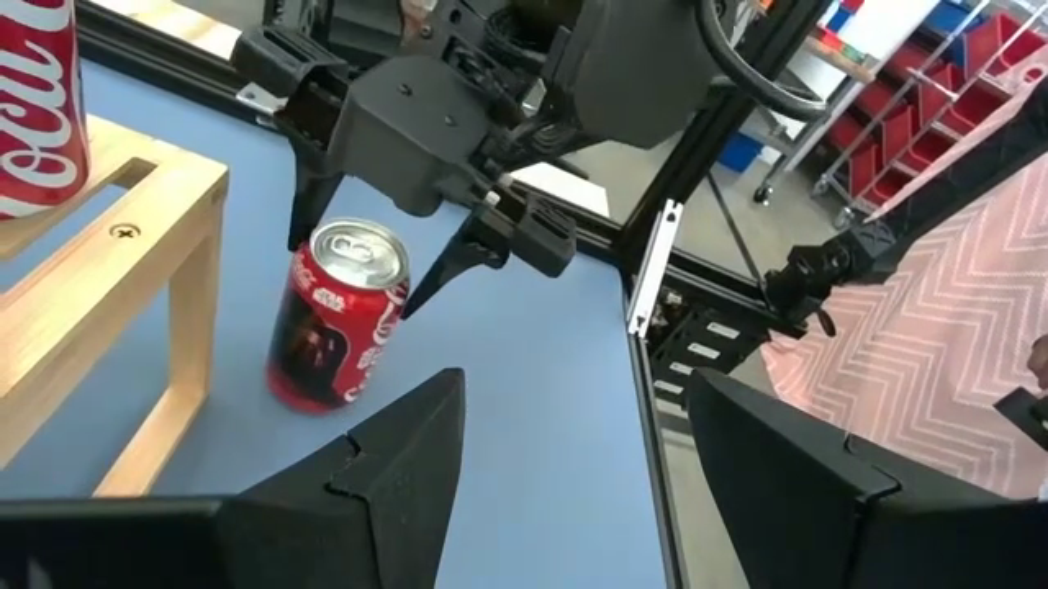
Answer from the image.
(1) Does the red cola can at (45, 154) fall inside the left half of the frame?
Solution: Yes.
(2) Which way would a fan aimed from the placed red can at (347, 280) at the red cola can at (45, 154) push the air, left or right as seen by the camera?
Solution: Left.
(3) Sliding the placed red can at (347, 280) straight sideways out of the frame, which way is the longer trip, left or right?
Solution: Right.
